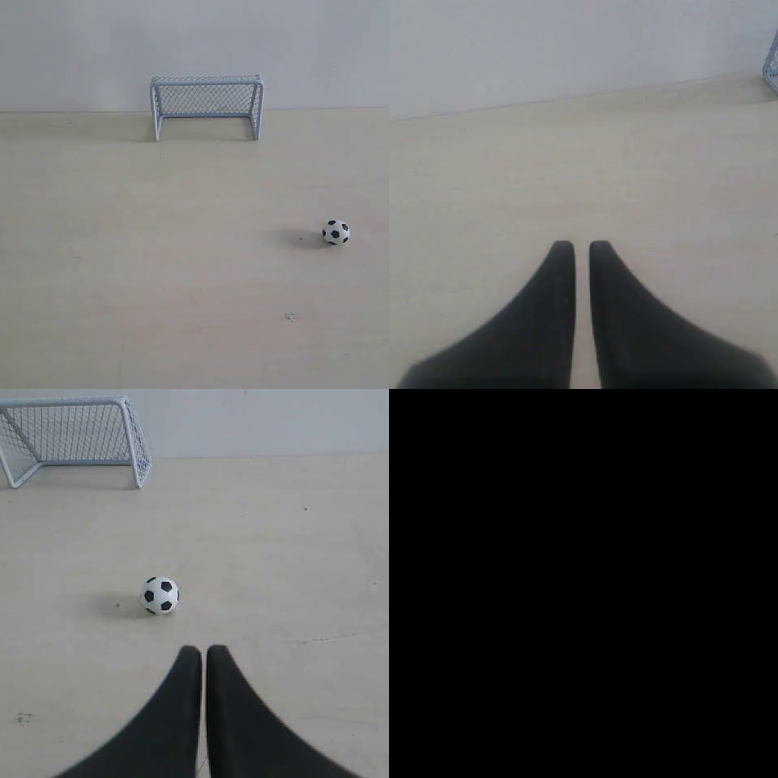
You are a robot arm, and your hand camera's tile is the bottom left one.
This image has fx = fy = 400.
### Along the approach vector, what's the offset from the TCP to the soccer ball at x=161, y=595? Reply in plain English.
The remaining forward travel before the fingers are even with the soccer ball at x=161, y=595 is 22 cm.

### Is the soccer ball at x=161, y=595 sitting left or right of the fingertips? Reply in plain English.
The soccer ball at x=161, y=595 is positioned to the gripper's left.

